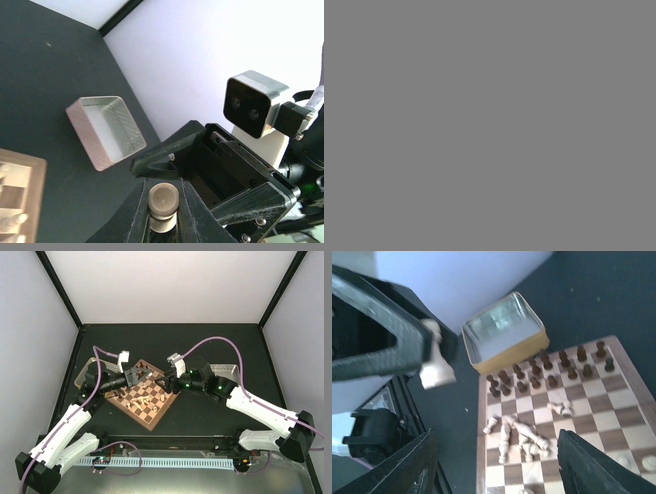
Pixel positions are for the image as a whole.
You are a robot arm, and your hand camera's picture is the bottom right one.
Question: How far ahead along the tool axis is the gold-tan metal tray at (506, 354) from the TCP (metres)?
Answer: 0.337 m

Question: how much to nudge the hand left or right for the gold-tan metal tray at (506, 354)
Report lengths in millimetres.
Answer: 24 mm right

